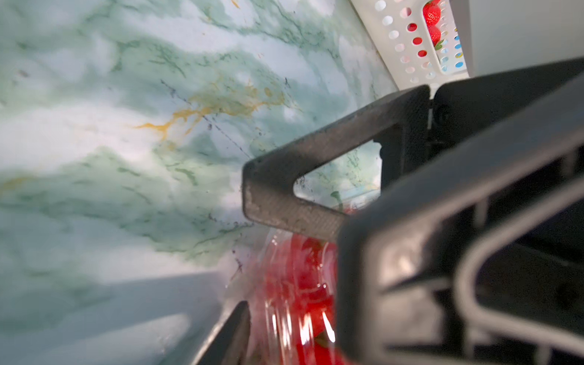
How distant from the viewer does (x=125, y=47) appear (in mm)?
83

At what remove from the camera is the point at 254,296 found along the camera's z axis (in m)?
0.12

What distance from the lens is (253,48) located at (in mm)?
124

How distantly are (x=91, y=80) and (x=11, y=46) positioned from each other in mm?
16

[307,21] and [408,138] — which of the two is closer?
[408,138]

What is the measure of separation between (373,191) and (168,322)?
0.575 feet

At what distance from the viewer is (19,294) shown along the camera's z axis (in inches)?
2.53

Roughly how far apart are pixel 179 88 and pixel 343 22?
0.16 metres

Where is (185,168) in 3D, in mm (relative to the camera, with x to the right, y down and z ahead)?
(-40, -5, 96)

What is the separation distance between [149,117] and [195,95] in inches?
0.81

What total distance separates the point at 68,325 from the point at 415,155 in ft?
0.40

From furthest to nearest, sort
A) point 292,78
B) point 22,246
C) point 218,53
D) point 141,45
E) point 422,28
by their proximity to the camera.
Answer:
1. point 422,28
2. point 292,78
3. point 218,53
4. point 141,45
5. point 22,246

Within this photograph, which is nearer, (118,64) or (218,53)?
(118,64)

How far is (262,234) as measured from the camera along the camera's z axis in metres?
0.12

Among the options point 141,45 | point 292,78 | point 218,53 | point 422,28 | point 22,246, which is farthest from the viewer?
point 422,28

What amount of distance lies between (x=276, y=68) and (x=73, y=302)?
12.2cm

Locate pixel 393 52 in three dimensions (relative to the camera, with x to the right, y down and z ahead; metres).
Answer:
(0.099, -0.119, 0.237)

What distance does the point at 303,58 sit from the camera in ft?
0.51

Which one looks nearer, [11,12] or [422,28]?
[11,12]

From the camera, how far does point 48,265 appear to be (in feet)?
0.22

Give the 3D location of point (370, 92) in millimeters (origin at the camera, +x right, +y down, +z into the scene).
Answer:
(74, -79, 226)

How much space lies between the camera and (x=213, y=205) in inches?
4.07

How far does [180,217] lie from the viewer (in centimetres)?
9.3
